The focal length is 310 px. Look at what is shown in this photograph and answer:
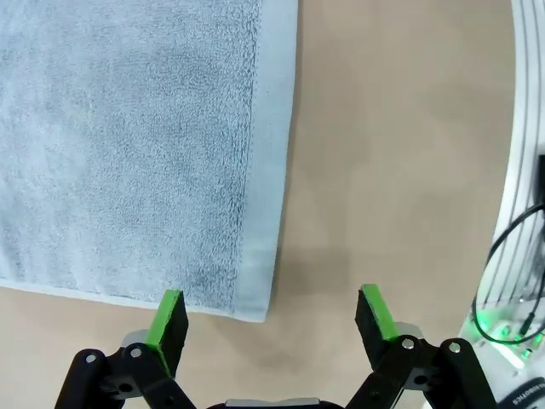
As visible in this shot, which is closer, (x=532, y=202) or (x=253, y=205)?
(x=253, y=205)

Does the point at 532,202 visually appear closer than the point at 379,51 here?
No

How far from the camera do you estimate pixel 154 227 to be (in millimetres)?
156

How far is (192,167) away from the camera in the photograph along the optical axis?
5.83 inches

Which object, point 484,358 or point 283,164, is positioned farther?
point 484,358

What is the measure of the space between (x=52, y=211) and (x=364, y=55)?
0.630ft

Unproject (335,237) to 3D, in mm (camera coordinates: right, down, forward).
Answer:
(34, 14, 162)

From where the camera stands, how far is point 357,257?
6.54 inches

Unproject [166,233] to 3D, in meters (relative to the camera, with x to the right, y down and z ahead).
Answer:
(-0.056, 0.012, 0.157)

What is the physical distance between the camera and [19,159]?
140 mm

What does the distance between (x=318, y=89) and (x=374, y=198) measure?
0.06m

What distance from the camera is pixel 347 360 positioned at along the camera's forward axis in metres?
0.19

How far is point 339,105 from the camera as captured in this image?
0.467 ft

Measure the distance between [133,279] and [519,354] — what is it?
0.48 meters

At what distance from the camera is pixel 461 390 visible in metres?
0.08

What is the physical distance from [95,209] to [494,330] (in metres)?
0.50

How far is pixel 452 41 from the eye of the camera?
0.434 feet
